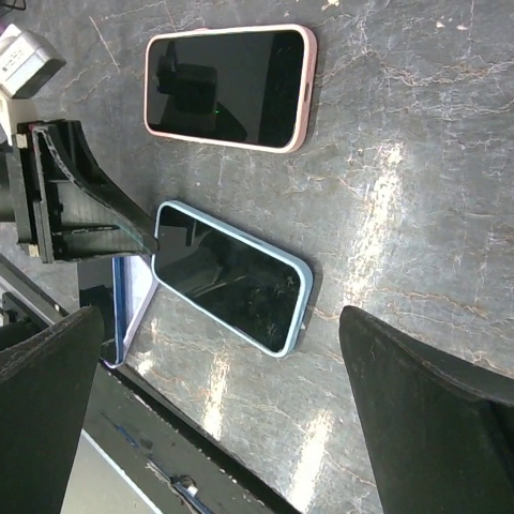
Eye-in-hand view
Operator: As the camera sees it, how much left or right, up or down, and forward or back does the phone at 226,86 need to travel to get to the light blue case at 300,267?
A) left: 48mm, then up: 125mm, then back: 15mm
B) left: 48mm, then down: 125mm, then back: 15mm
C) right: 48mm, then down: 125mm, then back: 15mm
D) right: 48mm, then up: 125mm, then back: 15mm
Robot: C
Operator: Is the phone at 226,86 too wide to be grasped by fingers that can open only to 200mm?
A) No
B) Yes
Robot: A
